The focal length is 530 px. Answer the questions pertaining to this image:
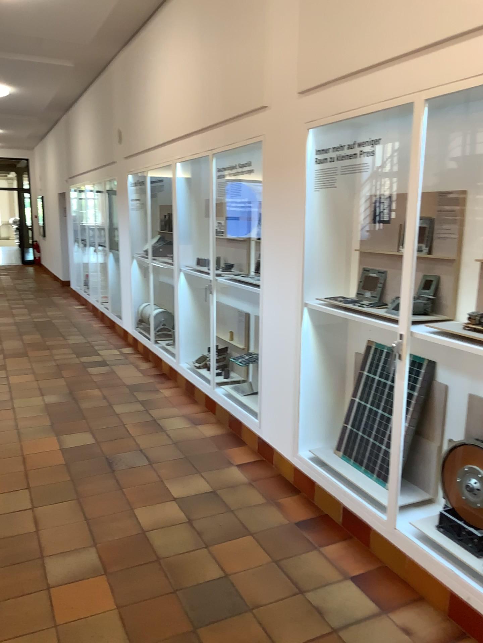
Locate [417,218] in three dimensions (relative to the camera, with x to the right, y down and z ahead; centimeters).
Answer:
(86, -47, 261)

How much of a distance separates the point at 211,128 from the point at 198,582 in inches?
124

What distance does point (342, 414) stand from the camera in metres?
3.35

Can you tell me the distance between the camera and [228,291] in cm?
419

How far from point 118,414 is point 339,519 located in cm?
217

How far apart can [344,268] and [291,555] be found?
165 cm

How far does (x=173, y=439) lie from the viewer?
3936 millimetres

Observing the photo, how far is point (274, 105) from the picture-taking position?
320 centimetres

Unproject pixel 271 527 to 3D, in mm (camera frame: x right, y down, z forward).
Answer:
(167, 1139, 2850)

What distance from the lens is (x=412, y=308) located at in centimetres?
268

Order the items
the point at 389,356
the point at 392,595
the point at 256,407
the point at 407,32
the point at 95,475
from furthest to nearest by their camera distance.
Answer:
1. the point at 256,407
2. the point at 95,475
3. the point at 389,356
4. the point at 392,595
5. the point at 407,32

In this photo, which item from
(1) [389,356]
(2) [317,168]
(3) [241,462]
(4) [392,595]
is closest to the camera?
(4) [392,595]

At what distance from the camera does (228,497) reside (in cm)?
314

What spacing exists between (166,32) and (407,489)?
14.5 ft

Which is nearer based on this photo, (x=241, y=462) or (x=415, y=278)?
(x=415, y=278)

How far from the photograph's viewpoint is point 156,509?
2.99 m

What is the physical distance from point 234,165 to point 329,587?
3.35m

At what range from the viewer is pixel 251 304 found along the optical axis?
402 cm

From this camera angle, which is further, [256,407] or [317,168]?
[256,407]

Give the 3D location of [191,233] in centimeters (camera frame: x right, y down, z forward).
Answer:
(-44, -73, 481)

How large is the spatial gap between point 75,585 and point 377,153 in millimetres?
2690

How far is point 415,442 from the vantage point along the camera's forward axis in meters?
2.82

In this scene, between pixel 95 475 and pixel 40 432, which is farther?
pixel 40 432
